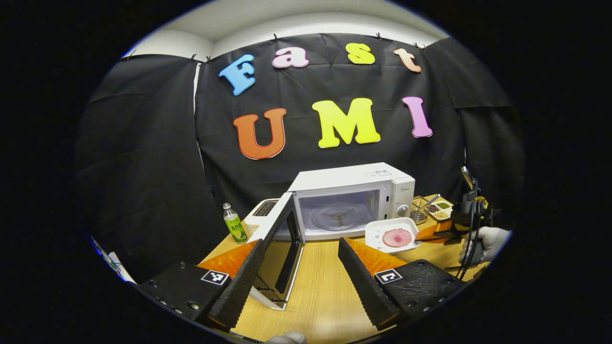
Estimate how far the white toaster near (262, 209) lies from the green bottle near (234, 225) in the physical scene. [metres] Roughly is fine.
Estimated: 0.13 metres.
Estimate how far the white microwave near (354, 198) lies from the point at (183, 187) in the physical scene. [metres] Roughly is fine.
Estimated: 0.86 metres.
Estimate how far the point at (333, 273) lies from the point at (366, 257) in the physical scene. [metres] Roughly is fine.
Estimated: 0.34 metres.
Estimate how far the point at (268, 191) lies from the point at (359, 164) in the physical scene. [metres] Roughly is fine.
Estimated: 0.51 metres.
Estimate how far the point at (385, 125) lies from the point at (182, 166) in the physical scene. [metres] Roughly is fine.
Estimated: 1.12 metres.
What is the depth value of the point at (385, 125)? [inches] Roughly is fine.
It's 28 inches away.
